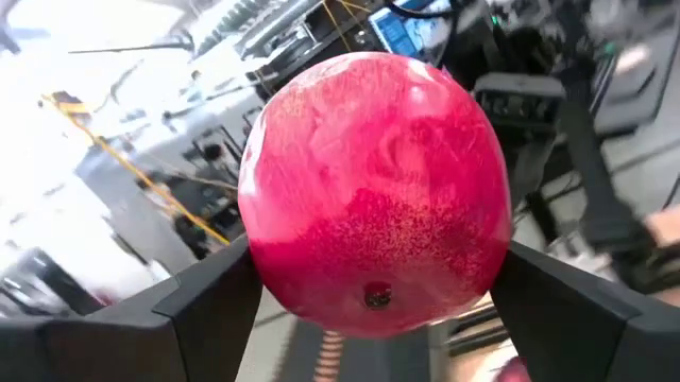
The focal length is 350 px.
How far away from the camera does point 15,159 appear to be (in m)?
3.454

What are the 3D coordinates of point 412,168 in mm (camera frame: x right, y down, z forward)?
(15, -6, 76)

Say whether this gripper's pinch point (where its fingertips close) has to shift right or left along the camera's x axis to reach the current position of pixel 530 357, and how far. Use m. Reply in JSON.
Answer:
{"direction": "right", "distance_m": 0.036}

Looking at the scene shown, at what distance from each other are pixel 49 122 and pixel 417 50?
4133mm

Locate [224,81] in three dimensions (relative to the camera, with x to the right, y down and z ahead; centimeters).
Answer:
(-163.4, -156.7, 474.9)

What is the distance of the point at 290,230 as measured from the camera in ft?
0.261

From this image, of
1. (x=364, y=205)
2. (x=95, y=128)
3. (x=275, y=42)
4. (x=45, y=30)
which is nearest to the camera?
(x=364, y=205)

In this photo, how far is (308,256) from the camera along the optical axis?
80 millimetres

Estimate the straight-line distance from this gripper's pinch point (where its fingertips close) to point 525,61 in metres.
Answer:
0.308

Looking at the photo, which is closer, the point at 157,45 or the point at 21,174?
the point at 21,174

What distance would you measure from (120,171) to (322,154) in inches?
183.79

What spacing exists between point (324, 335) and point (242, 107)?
11.537 feet

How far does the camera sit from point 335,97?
0.080m

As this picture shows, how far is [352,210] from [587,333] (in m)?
0.052

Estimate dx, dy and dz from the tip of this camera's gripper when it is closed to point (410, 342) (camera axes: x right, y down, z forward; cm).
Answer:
(21.9, 48.0, 104.4)

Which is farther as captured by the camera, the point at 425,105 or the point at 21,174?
the point at 21,174

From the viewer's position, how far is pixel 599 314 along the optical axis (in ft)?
0.206

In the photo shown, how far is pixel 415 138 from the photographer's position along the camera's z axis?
7.6 cm

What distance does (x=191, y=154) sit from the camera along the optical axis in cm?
452.0

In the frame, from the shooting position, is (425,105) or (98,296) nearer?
(425,105)

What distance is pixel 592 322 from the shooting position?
65mm

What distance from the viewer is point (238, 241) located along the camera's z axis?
9.8 cm

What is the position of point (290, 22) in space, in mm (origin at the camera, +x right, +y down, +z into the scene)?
(-773, -2546, 5081)

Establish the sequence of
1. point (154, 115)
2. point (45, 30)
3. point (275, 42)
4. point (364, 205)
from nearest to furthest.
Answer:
point (364, 205) → point (45, 30) → point (154, 115) → point (275, 42)

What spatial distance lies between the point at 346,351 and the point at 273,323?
1.142m

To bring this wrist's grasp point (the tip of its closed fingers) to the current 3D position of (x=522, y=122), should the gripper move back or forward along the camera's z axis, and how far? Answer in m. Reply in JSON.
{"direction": "forward", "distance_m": 0.118}

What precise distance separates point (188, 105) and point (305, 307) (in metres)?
5.033
